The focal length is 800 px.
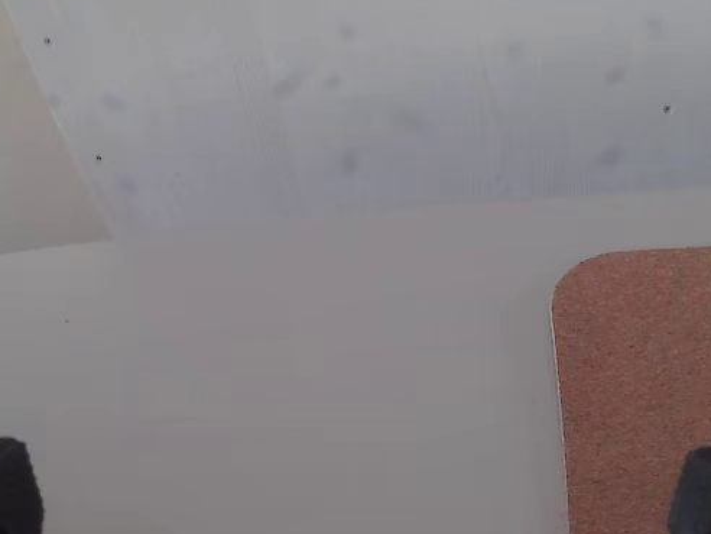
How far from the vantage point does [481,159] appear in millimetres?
756

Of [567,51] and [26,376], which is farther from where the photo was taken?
[567,51]

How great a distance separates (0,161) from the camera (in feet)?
6.819

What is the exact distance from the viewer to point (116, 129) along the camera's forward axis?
2.475 feet

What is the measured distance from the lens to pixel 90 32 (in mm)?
667

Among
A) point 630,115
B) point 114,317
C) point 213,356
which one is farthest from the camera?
point 630,115

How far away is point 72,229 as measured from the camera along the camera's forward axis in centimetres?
178.8

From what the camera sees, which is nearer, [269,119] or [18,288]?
[18,288]

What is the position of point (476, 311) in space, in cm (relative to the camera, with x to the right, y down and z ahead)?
(5.8, 2.1, 37.8)

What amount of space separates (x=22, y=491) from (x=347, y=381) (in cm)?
27.9

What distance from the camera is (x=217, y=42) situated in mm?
674

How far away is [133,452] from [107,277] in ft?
0.407

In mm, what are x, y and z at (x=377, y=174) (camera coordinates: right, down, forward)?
(22, -91, 779)

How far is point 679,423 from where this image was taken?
1.024 feet

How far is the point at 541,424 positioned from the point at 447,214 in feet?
0.458

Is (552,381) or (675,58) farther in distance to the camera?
(675,58)

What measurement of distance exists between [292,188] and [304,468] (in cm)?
49.3

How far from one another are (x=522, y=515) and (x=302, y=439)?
104 mm

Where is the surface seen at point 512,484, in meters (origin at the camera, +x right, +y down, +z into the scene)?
(0.064, 0.089, 0.313)

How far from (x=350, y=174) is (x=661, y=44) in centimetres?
33.1

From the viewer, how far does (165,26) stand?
661mm

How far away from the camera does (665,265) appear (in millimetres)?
372

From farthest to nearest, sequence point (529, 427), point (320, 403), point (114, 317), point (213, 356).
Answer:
point (114, 317), point (213, 356), point (320, 403), point (529, 427)
